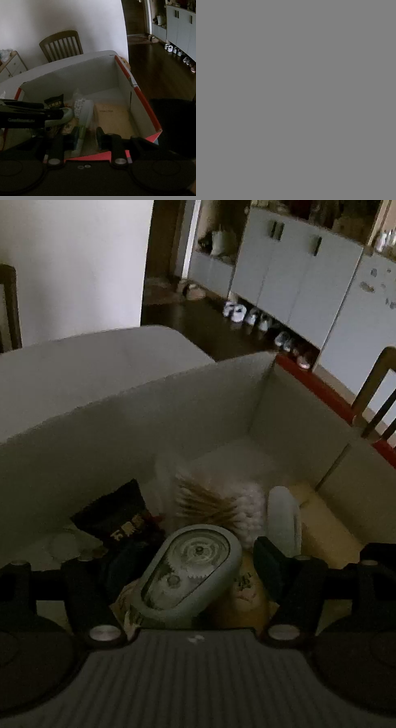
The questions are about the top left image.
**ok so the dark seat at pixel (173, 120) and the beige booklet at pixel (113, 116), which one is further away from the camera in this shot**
dark seat

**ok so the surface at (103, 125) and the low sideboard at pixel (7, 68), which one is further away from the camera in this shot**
low sideboard at pixel (7, 68)

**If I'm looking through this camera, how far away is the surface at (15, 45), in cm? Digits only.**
93.1

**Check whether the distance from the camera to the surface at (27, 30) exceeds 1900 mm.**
no

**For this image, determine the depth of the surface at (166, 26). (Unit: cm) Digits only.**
156.3

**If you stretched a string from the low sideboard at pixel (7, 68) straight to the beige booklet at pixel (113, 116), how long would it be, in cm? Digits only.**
117.0

